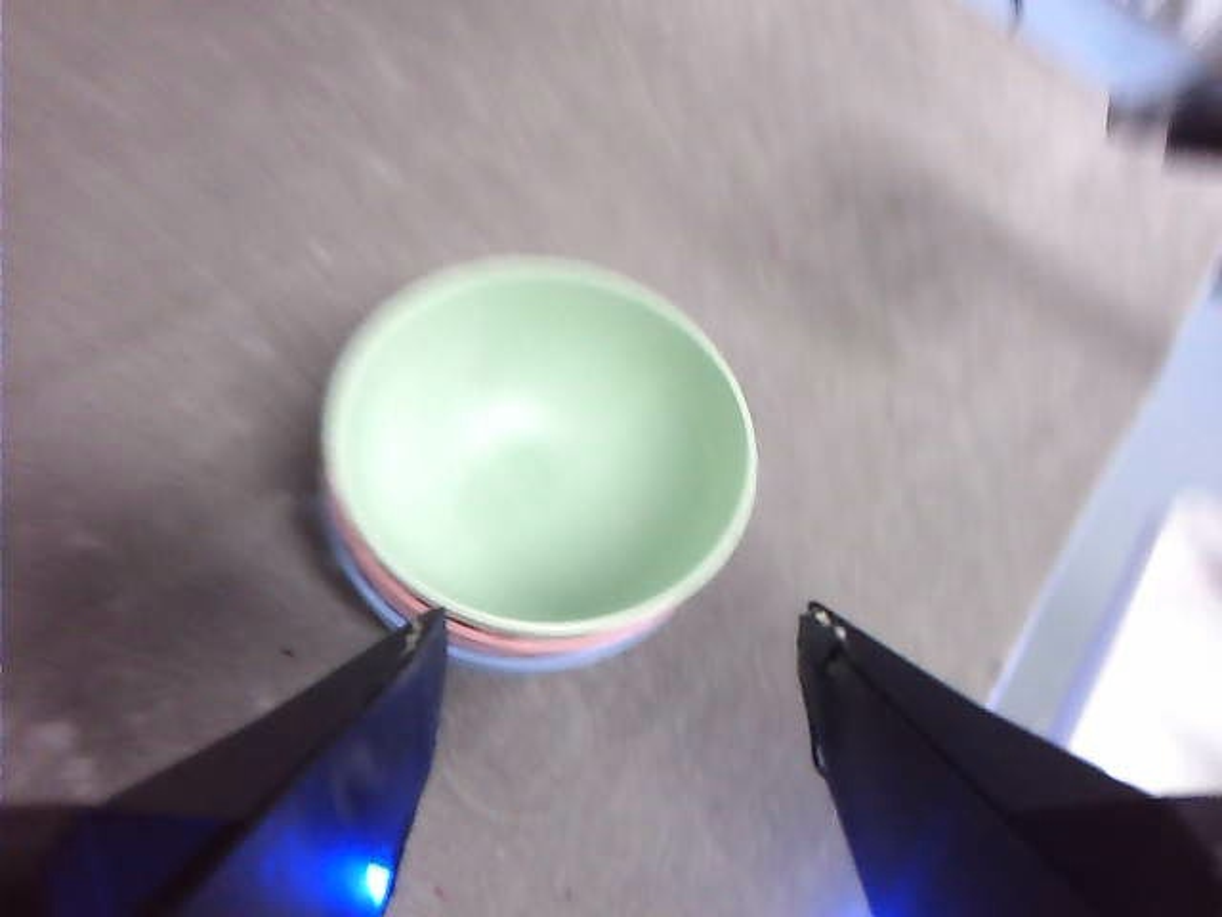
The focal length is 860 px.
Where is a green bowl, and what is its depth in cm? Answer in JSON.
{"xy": [539, 442], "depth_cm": 39.6}
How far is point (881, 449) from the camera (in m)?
0.492
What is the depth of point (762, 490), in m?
0.458
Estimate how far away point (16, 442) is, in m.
0.376
